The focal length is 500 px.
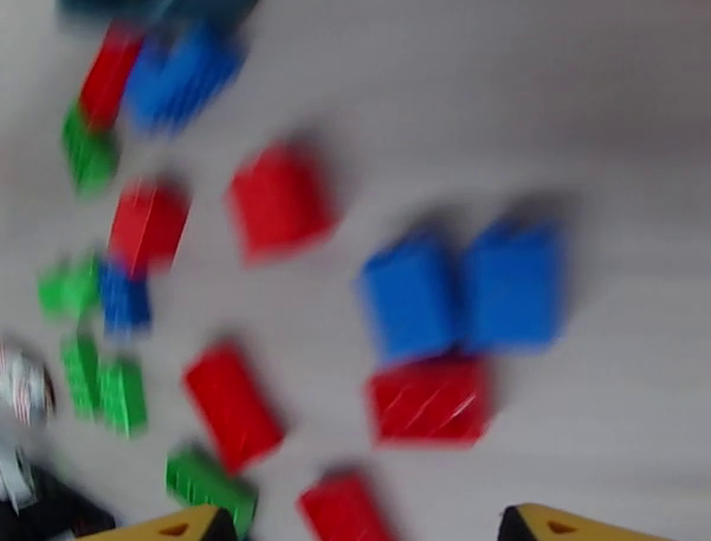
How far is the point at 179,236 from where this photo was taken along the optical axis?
282 millimetres

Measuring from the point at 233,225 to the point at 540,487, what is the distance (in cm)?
20.1

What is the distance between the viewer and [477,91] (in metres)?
0.191

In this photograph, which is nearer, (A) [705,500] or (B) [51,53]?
(A) [705,500]

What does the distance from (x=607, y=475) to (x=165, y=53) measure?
318 millimetres

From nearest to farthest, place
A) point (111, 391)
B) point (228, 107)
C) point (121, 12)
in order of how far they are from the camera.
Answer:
point (121, 12) → point (228, 107) → point (111, 391)

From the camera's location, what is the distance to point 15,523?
0.352 meters

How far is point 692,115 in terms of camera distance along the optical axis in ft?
0.489

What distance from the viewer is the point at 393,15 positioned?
8.05 inches

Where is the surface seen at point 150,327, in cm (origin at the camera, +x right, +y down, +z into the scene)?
(-13.6, 3.7, 31.0)

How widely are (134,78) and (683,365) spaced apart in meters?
0.329

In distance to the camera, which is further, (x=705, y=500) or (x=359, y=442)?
(x=359, y=442)

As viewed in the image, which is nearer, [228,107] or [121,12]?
[121,12]

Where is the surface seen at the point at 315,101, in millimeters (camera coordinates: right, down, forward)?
(-20, -81, 229)

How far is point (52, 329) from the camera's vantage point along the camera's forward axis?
1.289 ft

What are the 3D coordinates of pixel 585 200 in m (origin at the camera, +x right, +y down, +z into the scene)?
(0.088, -0.027, 0.176)

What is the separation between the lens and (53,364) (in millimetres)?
403

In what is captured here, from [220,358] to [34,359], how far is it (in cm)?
31.7

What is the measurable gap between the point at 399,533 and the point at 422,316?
0.433 ft

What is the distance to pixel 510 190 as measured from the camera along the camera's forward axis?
190 mm

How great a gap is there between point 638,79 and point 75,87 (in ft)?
1.287

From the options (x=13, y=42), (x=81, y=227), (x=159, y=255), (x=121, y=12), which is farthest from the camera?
(x=13, y=42)

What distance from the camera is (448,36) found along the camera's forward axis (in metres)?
0.194
